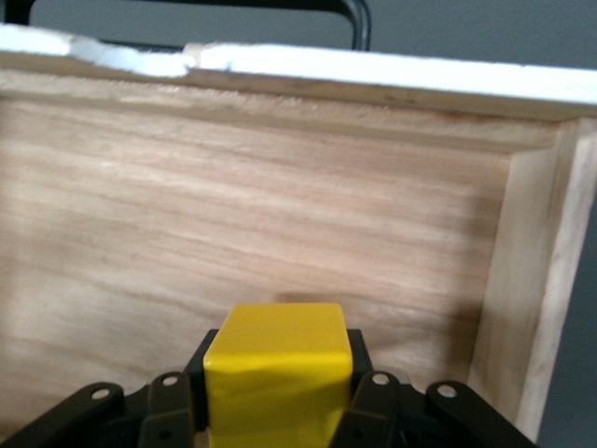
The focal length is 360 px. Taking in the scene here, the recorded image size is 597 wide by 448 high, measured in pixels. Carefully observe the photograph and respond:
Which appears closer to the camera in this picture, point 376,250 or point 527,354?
point 527,354

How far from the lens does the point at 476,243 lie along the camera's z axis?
19.2 cm

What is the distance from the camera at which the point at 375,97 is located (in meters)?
0.137

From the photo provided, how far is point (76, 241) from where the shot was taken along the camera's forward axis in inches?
8.58

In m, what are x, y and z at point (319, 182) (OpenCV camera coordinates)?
(0.010, -0.023, 0.197)

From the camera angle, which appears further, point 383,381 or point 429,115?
point 429,115

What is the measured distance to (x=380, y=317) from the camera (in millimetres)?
206

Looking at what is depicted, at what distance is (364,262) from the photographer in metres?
0.202

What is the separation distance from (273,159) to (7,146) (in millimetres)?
158

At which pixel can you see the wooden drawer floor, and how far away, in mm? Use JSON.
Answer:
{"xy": [234, 215], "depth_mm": 205}

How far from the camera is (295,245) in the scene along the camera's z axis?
20.4 centimetres

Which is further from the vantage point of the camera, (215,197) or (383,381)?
(215,197)

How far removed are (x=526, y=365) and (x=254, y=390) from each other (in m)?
0.111

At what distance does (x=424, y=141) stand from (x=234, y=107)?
0.092 metres

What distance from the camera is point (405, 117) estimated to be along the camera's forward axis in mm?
154

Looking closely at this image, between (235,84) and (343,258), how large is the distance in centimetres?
10.7

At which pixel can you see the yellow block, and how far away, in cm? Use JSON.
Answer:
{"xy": [279, 369], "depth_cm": 10.8}

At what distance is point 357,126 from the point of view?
0.159 m

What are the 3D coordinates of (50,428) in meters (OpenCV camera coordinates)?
(-0.065, 0.053, 0.093)
